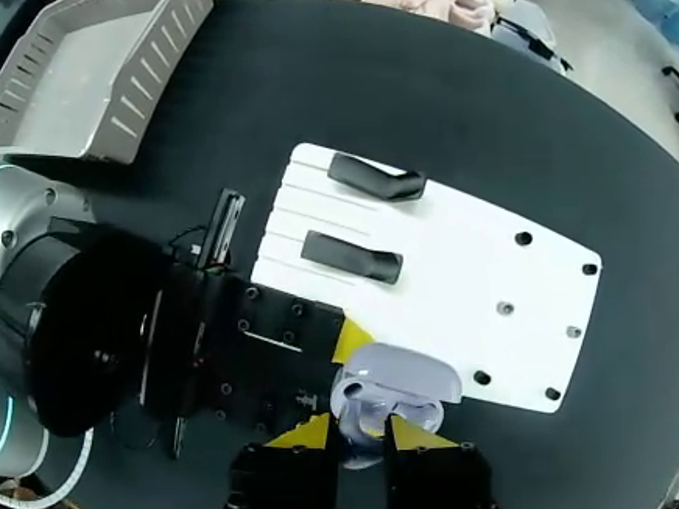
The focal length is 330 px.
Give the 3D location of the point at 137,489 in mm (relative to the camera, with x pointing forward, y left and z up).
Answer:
(250, 240, -257)

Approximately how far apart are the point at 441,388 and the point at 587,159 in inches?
11.92

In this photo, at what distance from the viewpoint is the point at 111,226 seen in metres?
0.269

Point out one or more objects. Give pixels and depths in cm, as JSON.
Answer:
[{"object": "black curved stand", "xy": [351, 259], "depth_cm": 22.5}]

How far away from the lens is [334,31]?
0.276 meters

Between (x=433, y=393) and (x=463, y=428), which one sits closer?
(x=433, y=393)

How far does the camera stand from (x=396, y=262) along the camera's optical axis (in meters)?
0.212

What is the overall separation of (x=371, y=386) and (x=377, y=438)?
0.066ft

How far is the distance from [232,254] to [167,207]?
8.1 cm

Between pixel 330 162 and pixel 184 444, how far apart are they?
28.6cm

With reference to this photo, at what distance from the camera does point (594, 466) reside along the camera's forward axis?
234mm

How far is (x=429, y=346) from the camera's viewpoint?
0.243 metres

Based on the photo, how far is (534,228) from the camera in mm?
246

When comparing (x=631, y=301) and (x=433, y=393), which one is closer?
(x=433, y=393)

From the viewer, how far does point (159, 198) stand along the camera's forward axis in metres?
0.268

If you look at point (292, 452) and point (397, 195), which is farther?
point (397, 195)

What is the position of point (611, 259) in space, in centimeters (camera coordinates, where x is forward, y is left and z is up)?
(25.0, -27.4, 0.5)

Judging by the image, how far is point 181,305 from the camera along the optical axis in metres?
0.125
